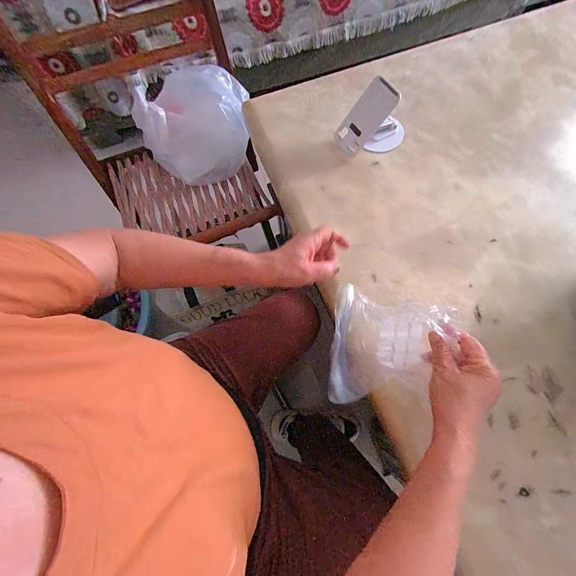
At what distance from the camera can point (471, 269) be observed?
447 mm

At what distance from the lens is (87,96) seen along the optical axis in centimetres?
91.5

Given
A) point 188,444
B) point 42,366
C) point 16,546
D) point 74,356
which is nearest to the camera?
point 16,546

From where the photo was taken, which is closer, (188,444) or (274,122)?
(188,444)

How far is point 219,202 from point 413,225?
43.8cm

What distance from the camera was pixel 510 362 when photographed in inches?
15.61

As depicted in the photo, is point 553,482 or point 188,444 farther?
point 553,482

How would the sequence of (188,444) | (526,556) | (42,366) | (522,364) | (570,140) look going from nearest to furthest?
(42,366), (188,444), (526,556), (522,364), (570,140)

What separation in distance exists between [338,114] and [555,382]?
56.7 centimetres

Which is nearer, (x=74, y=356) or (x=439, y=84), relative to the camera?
(x=74, y=356)

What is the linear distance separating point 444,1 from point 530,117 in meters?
0.867

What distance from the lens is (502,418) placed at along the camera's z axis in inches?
14.67

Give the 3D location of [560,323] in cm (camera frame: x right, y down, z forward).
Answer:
(40.8, 5.3, 41.8)

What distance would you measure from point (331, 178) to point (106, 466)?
20.05 inches

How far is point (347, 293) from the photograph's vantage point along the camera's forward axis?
427 millimetres

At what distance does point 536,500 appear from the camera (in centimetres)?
34.1

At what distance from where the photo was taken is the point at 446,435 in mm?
270

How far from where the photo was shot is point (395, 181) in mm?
511

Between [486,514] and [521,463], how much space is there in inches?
3.12

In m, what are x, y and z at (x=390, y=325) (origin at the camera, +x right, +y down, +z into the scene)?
(0.140, 0.052, 0.380)

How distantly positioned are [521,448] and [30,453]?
511 millimetres

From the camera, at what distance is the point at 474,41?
0.613m

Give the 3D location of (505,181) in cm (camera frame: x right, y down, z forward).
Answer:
(39.3, -19.2, 50.5)
